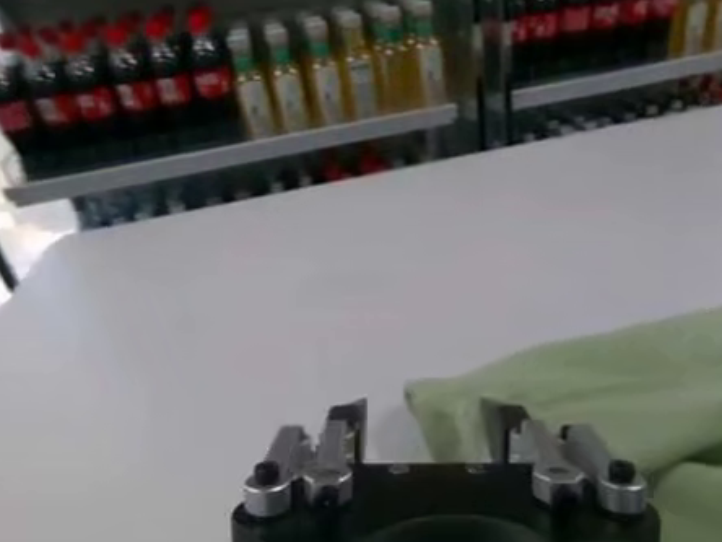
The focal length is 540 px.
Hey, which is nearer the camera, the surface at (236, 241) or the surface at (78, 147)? surface at (236, 241)
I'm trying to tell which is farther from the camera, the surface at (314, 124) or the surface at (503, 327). surface at (314, 124)
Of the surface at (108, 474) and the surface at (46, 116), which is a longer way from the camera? surface at (46, 116)
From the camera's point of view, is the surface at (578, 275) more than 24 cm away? Yes
